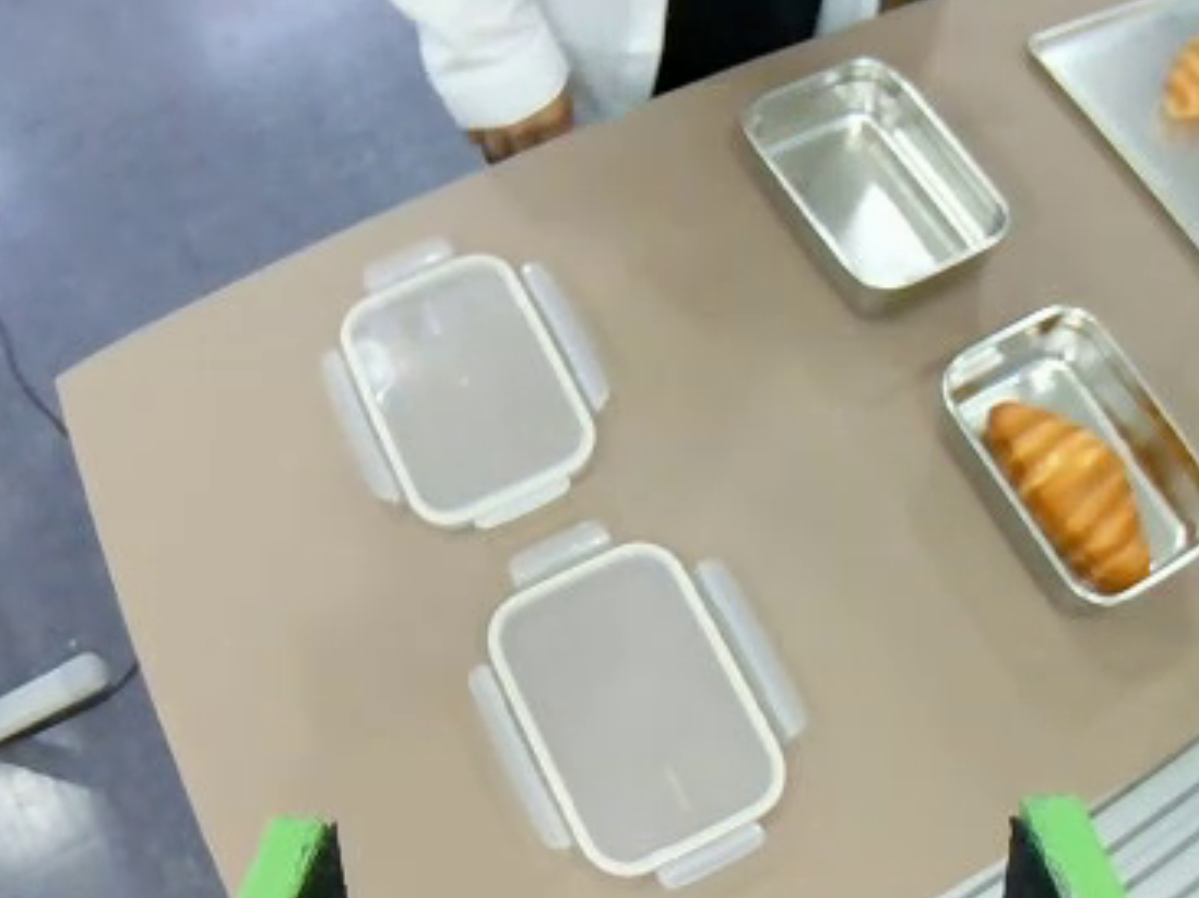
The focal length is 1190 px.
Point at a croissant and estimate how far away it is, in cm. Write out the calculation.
Pixel: (1059, 467)
Endpoints: (1021, 405), (1136, 577)
Size in the image = √((1136 − 1021)² + (577 − 405)²) = 207 px
Actual size ≈ 13.3 cm
Distance = focal length × actual size ÷ size in the image = 1190 × 13.3 ÷ 207 = 76.5 cm
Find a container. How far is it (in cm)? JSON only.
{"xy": [892, 204], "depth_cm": 84.3}
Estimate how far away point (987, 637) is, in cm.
72.2
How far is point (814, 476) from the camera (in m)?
0.762
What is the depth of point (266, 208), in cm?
192.4
